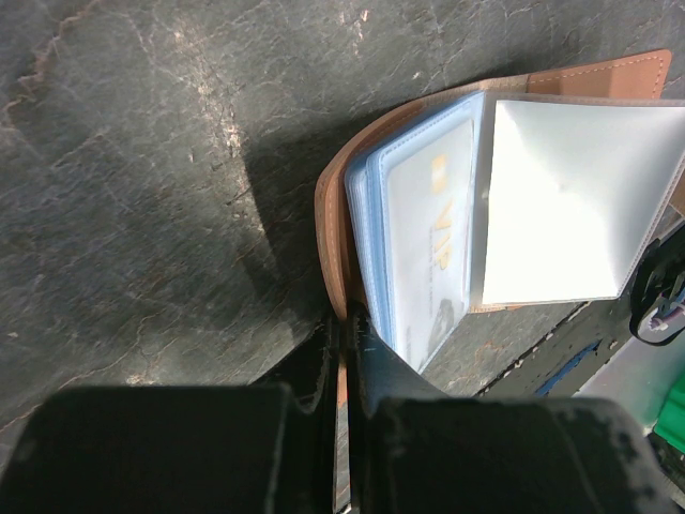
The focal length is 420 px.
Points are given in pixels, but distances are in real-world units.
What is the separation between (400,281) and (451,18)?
8.3cm

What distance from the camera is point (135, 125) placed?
0.301 feet

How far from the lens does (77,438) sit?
3.1cm

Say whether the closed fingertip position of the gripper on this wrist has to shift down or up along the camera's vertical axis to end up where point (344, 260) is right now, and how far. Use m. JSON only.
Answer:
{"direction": "up", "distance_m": 0.019}

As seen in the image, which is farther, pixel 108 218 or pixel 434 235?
pixel 434 235

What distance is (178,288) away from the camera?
0.11 meters

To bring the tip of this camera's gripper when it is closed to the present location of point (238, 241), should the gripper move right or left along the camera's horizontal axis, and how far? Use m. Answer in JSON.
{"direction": "left", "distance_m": 0.029}

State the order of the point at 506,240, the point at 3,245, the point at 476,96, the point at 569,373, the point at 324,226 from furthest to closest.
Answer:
the point at 569,373 → the point at 506,240 → the point at 476,96 → the point at 324,226 → the point at 3,245

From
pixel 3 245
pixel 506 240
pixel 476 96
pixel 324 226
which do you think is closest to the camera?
pixel 3 245

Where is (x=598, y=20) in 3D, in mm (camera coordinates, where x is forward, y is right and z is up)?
(170, 102, 97)

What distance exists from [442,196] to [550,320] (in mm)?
179

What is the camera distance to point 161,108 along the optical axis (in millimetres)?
93

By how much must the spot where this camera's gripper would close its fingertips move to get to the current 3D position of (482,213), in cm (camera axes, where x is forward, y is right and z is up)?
(1.4, 5.4, 3.7)

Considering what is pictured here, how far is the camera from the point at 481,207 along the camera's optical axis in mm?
162

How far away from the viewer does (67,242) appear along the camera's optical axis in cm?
9.4

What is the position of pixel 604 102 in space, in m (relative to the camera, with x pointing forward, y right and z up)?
(0.136, 0.084, 0.051)

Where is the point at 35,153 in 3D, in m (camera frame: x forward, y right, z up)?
(0.084, -0.063, 0.021)

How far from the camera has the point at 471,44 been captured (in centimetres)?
13.7

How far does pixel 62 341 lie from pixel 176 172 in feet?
0.17

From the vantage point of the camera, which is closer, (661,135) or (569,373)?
(661,135)

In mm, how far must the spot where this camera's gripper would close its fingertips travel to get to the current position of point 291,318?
19

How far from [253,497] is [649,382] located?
696mm

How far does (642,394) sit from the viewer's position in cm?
57.4

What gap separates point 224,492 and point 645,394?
2.373 ft

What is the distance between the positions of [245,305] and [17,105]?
7.4 centimetres

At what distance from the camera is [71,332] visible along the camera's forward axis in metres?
0.10

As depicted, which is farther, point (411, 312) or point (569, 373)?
point (569, 373)
